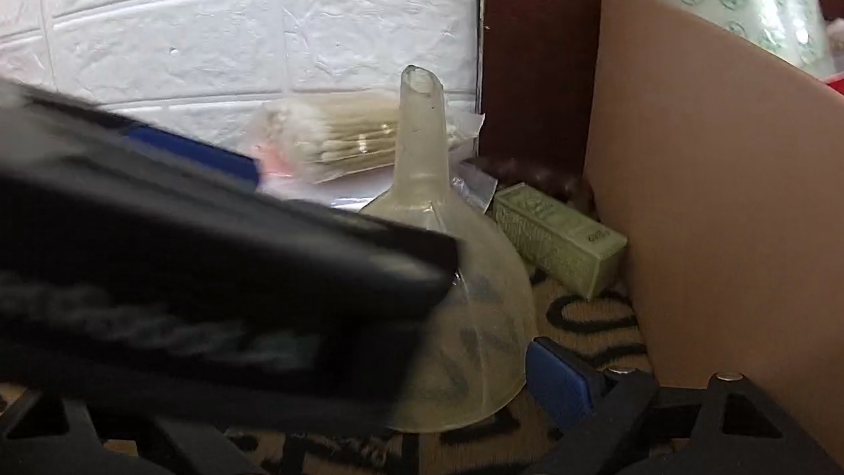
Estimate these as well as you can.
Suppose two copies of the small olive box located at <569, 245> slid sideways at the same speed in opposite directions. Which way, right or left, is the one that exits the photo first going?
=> Right.
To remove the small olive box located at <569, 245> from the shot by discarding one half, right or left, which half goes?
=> Right.
